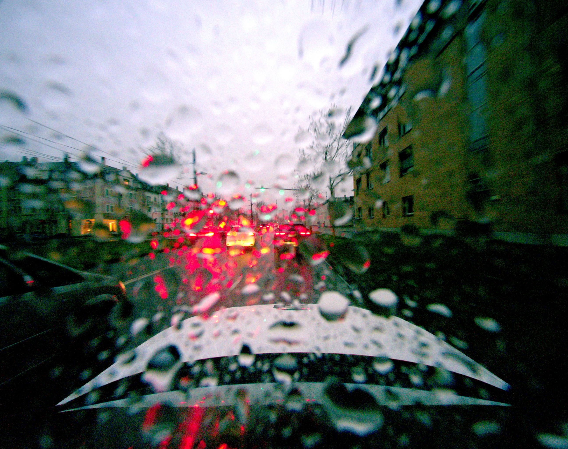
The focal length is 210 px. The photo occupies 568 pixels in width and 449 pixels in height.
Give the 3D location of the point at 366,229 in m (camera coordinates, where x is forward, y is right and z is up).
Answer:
(26.08, 9.66, -0.73)

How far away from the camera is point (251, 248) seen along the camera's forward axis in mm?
11882

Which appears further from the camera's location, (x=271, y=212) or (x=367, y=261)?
(x=271, y=212)

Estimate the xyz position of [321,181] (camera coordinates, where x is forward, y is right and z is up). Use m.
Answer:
(15.75, 2.50, 3.04)

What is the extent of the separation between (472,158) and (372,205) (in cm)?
1355

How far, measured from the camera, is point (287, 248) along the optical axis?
31.7ft

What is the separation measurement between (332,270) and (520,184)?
28.7 feet

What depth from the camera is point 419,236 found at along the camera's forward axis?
48.9 feet

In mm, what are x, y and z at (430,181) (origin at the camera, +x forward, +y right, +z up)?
(14069, 9433, 2716)

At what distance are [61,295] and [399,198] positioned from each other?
20.1m

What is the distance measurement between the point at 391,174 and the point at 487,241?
10.8 metres

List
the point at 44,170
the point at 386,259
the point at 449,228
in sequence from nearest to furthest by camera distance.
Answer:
1. the point at 386,259
2. the point at 449,228
3. the point at 44,170

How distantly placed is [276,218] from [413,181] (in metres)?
12.1

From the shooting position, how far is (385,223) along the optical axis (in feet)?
68.5

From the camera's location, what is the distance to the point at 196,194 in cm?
1951

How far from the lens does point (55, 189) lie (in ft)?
150

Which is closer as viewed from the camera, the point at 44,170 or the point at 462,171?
the point at 462,171

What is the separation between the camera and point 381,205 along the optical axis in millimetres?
21568

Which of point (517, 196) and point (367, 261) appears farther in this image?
point (517, 196)

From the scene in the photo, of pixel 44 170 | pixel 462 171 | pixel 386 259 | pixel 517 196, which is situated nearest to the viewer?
pixel 386 259

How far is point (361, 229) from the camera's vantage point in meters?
27.6

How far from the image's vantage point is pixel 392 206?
19.4m

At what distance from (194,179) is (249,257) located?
37.9ft
